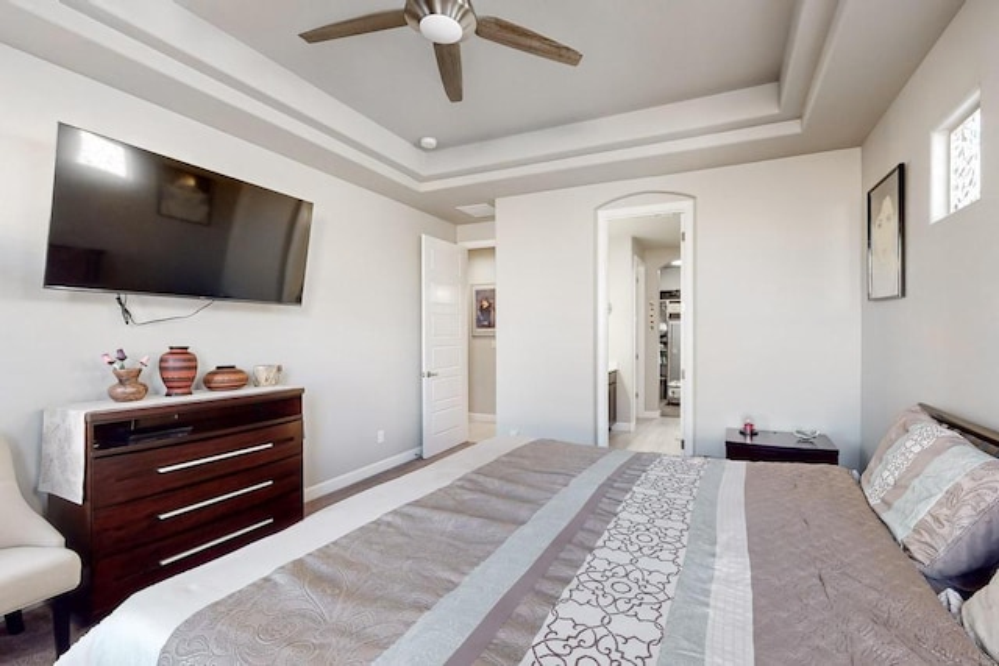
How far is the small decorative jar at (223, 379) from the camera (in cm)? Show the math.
Edges: (202, 379), (250, 377)
Physical size: about 27.9 cm
Apparent size = sqrt((250 - 202)^2 + (379 - 377)^2) = 48 px
Focal length: about 470 px
Depth = focal length * physical size / apparent size = 470 * 27.9 / 48 = 273.2 cm
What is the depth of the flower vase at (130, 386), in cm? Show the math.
Edges: (108, 389), (148, 389)
Physical size: about 19.7 cm
Apparent size = 148 - 108 = 40 px
Depth = focal length * physical size / apparent size = 470 * 19.7 / 40 = 231.5 cm
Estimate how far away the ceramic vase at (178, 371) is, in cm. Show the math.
Edges: (178, 345), (178, 396)
Physical size: about 26.9 cm
Apparent size = 396 - 345 = 51 px
Depth = focal length * physical size / apparent size = 470 * 26.9 / 51 = 247.9 cm
